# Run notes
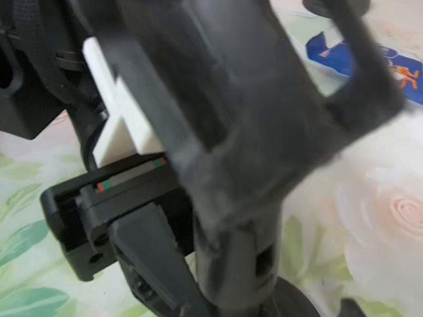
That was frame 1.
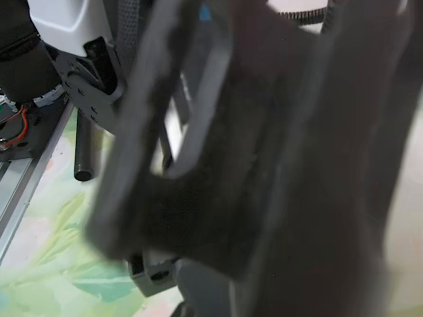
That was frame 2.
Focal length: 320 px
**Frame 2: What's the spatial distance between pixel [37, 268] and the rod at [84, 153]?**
about 10.0cm

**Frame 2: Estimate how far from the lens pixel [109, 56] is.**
about 21.0cm

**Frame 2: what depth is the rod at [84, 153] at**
about 33.3cm

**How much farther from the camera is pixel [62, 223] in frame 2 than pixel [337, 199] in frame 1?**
4.0cm

